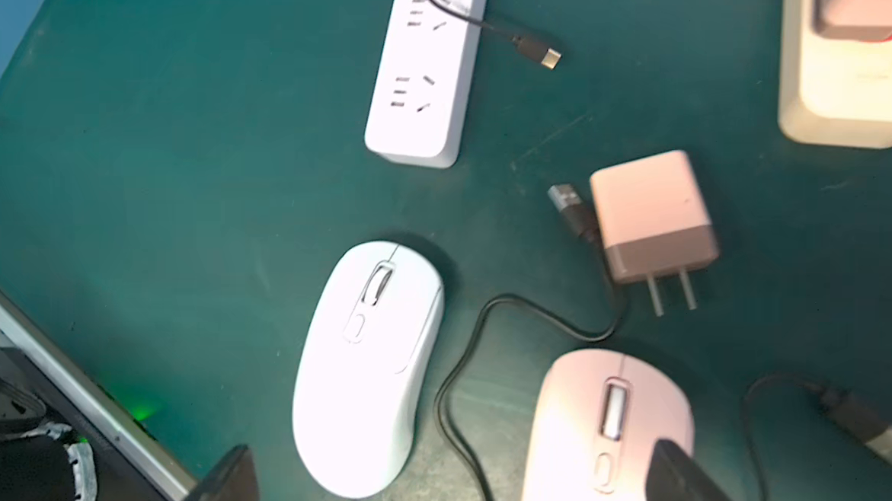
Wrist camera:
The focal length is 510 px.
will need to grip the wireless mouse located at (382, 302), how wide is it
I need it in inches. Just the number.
2.2
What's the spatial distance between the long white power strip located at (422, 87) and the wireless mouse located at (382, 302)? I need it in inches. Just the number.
4.1
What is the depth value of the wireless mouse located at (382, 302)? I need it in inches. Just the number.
9.4
